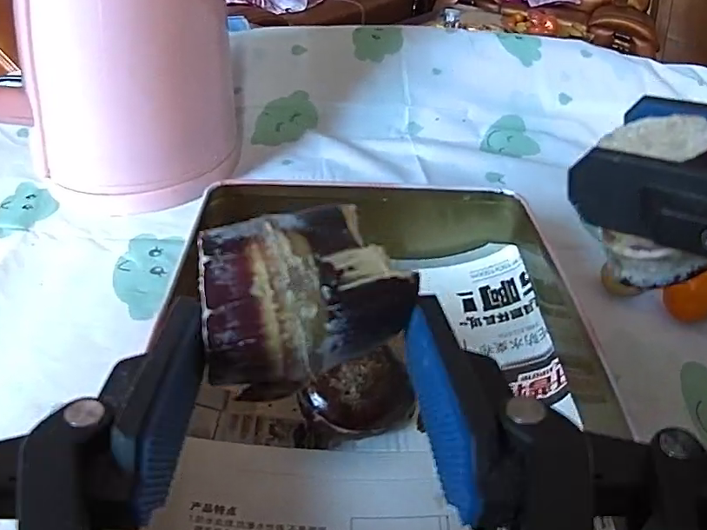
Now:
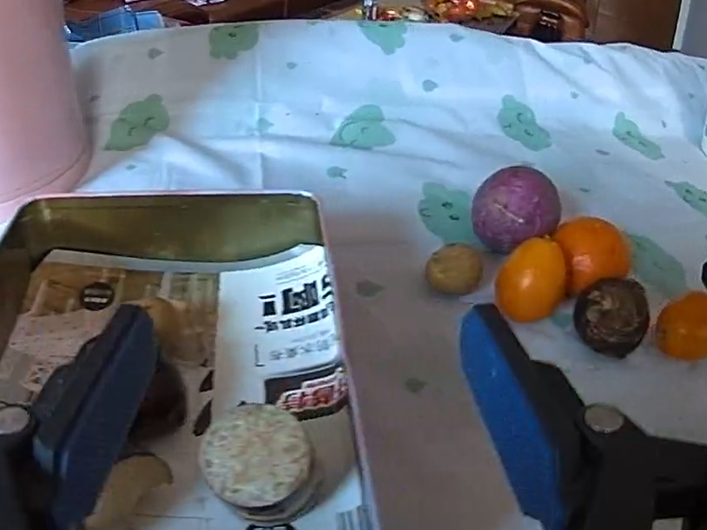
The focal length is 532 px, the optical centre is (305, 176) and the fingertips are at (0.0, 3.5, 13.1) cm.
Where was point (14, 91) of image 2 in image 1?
[179, 72]
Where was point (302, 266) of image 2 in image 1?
[496, 264]
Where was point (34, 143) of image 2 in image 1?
[193, 129]
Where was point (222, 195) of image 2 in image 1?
[423, 190]
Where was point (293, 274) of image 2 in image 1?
[487, 272]
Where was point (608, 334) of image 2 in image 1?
out of view
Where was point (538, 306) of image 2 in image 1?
[701, 307]
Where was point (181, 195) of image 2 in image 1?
[380, 187]
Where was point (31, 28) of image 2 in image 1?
[198, 7]
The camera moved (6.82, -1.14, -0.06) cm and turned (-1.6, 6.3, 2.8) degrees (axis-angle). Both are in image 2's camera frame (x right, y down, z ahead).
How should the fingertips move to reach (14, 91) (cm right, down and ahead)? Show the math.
In image 1: (179, 72)
Lens distortion: too large to triangulate
Estimated depth ≈ 28.4 cm
Right of the camera ≈ -17.6 cm
Down from the camera ≈ -5.1 cm
From the fingertips = (right, down, depth) - fingertips = (-17.6, -5.1, 28.4) - (0.0, 3.5, 13.1) = (-17.6, -8.6, 15.3) cm
Is that point where the fingertips would close? no
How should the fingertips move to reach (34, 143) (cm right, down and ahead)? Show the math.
In image 1: (193, 129)
Lens distortion: too large to triangulate
Estimated depth ≈ 30.3 cm
Right of the camera ≈ -17.1 cm
Down from the camera ≈ -2.0 cm
From the fingertips = (right, down, depth) - fingertips = (-17.1, -2.0, 30.3) - (0.0, 3.5, 13.1) = (-17.1, -5.5, 17.2) cm
Is that point where the fingertips would close? no
